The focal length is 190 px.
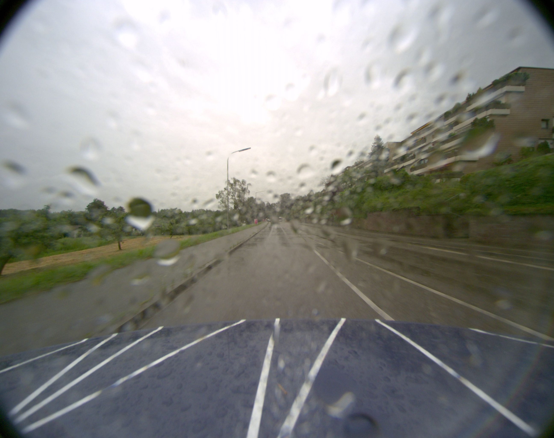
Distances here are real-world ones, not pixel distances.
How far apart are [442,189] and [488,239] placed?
926 cm

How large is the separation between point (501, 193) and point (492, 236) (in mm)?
2008

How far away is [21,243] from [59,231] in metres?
3.30

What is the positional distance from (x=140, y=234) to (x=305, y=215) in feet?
157

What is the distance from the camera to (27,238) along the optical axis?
1220 centimetres

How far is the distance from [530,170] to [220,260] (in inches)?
521

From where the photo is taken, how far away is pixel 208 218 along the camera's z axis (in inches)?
2001

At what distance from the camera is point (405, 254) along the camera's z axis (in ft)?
49.9

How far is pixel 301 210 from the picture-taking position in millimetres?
78064

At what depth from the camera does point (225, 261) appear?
8.16 meters

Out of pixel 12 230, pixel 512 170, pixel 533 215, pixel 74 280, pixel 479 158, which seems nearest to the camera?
pixel 74 280

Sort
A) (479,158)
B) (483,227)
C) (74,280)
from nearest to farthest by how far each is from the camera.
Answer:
(74,280)
(483,227)
(479,158)

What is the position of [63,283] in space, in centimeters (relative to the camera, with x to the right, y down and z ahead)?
(-500, 145, 454)

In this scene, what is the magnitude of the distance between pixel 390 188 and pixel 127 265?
71.8 feet

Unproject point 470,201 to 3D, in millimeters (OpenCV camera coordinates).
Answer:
(12275, -1256, 12382)

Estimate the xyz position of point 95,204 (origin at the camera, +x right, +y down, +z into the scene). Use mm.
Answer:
(-60090, -5320, 64039)

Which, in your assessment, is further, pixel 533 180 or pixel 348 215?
pixel 348 215

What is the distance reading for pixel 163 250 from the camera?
8627mm

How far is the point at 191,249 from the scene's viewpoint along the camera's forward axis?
10.4 m

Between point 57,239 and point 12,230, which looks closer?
point 12,230

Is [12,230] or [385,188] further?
[385,188]

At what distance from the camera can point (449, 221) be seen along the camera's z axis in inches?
467

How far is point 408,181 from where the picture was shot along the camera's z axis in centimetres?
1815
